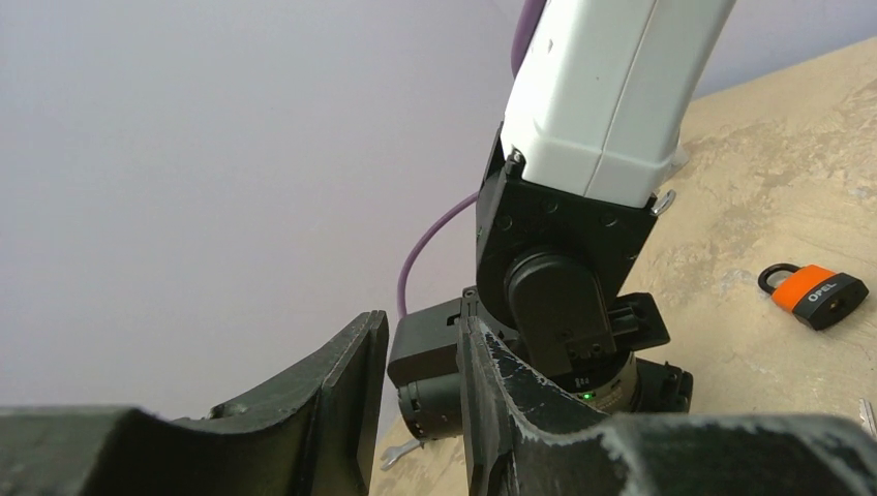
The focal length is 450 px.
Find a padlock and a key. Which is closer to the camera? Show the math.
Padlock: at (820, 295), depth ≈ 32.9 cm
Key: at (394, 452), depth ≈ 63.1 cm
Depths: 32.9 < 63.1
Answer: padlock
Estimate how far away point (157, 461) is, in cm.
3.9
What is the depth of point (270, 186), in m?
0.632
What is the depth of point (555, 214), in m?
0.157
